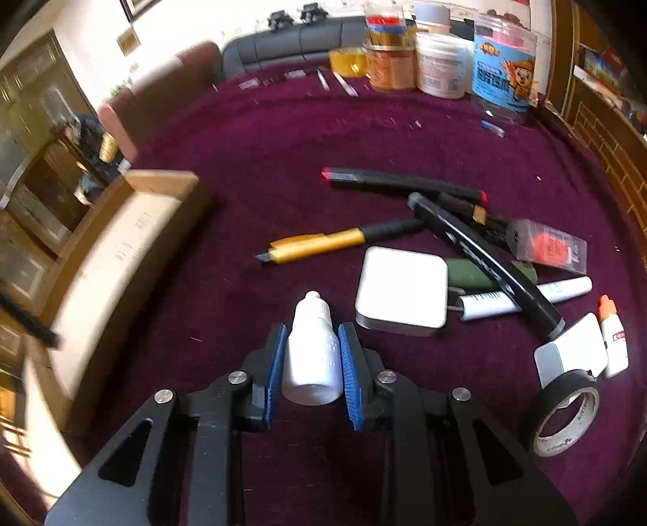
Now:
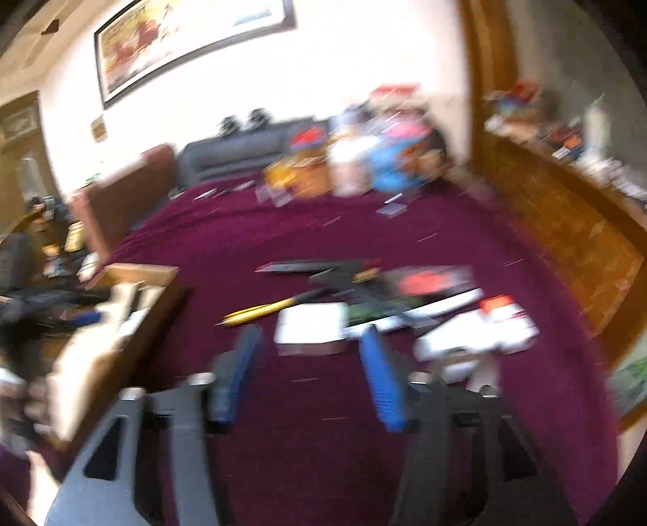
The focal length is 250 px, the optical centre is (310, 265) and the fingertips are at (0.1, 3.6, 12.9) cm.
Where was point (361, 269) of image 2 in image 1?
[469, 205]
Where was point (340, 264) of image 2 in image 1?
[431, 187]
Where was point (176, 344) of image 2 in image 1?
[194, 278]
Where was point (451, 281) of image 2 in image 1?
[568, 256]
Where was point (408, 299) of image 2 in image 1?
[530, 268]
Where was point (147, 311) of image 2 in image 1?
[160, 230]
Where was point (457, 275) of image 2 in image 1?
[573, 250]
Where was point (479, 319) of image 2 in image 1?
[598, 327]
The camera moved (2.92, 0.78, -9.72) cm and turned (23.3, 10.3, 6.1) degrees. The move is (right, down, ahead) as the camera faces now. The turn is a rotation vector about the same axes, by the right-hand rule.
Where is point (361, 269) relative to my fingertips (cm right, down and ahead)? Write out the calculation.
Match in image 1: (469, 205)
Lens distortion: too large to triangulate
Estimated depth ≈ 29.2 cm
Right of the camera = (x − centre x) × depth / focal length = (361 − 310) × 29.2 / 250 = 6.0 cm
Down from the camera = (y − centre y) × depth / focal length = (269 − 265) × 29.2 / 250 = 0.5 cm
Offset = (right, down, depth) − fingertips = (6.0, 0.5, 29.2) − (0.1, 3.6, 12.9) = (5.9, -3.1, 16.3) cm
If I closed now, would that point be between the fingertips? no
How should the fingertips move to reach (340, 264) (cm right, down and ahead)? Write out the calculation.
Match in image 1: (431, 187)
Lens distortion: too large to triangulate
Estimated depth ≈ 30.4 cm
Right of the camera = (x − centre x) × depth / focal length = (340 − 310) × 30.4 / 250 = 3.6 cm
Down from the camera = (y − centre y) × depth / focal length = (264 − 265) × 30.4 / 250 = -0.1 cm
Offset = (right, down, depth) − fingertips = (3.6, -0.1, 30.4) − (0.1, 3.6, 12.9) = (3.5, -3.7, 17.5) cm
If I closed now, would that point be between the fingertips? no
